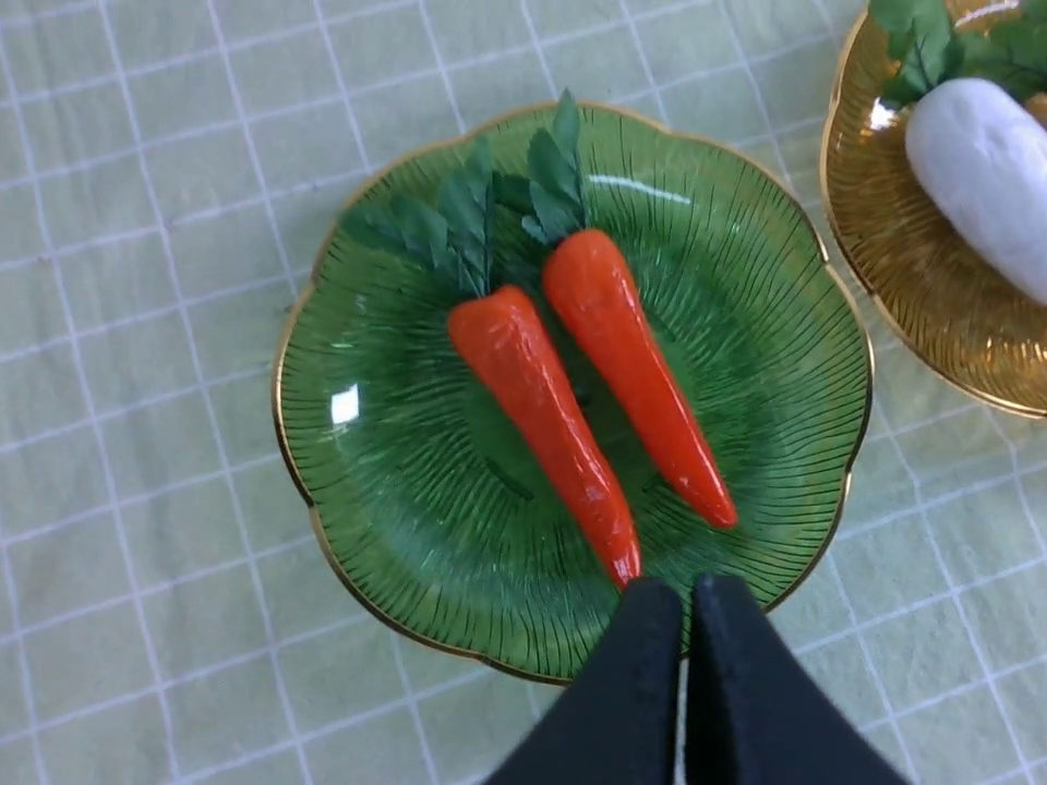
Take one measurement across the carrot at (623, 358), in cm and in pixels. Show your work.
Actual size ~ 16.8 cm
Endpoints: (534, 135), (676, 492)
Size in the image = sqrt((676 - 534)**2 + (492 - 135)**2) = 384 px
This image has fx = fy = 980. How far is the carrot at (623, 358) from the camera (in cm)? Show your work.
Depth = focal length * actual size / size in the image = 980 * 16.8 / 384 = 42.9 cm
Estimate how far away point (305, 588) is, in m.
0.43
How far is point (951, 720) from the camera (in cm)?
43.7
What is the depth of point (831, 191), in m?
0.45
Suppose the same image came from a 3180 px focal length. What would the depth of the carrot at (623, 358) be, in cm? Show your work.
Depth = focal length * actual size / size in the image = 3180 * 16.8 / 384 = 139.1 cm
